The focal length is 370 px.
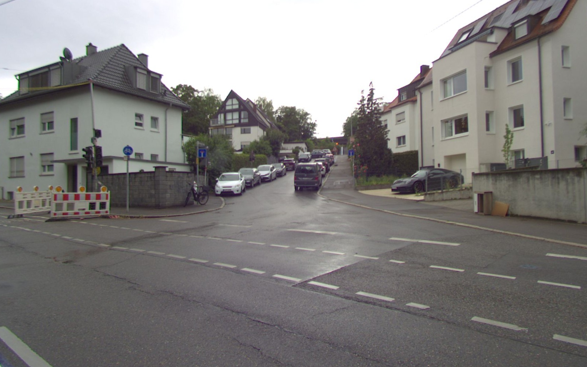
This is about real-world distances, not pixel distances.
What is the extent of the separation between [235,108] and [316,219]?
59.4m

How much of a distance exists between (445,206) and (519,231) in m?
7.15

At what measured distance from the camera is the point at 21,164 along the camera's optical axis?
28.2 meters

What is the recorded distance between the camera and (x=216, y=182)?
91.8 feet

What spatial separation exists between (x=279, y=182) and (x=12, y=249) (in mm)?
28475

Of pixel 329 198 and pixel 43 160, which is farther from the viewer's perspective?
pixel 43 160

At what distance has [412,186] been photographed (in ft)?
69.2

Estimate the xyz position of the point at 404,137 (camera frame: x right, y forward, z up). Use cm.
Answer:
(1339, 4452, 533)

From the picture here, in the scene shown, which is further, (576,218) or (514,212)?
(514,212)

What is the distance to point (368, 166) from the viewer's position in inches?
1225

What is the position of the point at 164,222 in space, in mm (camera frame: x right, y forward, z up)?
(-4726, 13439, -1378)

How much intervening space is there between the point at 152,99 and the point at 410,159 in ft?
75.3

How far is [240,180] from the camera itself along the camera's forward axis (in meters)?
25.4

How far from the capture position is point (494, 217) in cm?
1224

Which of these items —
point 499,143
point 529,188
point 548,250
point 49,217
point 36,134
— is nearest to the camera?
point 548,250

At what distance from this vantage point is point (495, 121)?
83.2 feet

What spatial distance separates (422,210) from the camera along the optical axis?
14927mm

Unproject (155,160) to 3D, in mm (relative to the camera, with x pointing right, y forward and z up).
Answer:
(-10761, 28484, 1739)

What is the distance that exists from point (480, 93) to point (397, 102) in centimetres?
2486

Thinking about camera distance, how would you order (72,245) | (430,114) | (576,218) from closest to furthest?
(72,245) < (576,218) < (430,114)

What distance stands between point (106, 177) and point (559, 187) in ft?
64.8

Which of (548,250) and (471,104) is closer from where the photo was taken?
(548,250)

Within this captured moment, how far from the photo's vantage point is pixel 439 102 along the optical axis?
28518 mm
